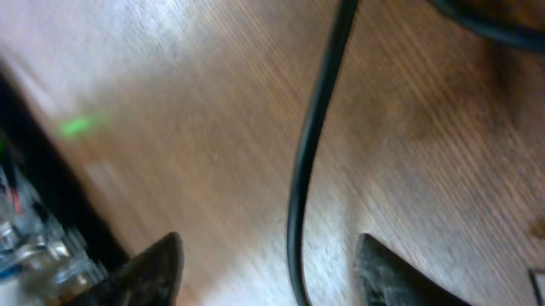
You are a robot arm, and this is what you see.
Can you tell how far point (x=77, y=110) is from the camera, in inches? 8.8 inches
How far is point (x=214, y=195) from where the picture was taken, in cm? 18.0 centimeters
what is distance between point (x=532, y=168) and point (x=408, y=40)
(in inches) 2.5 inches
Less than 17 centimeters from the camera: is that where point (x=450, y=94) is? yes
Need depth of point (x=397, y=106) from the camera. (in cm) 11.0 centimeters
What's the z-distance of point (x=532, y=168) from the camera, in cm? 9.6 centimeters
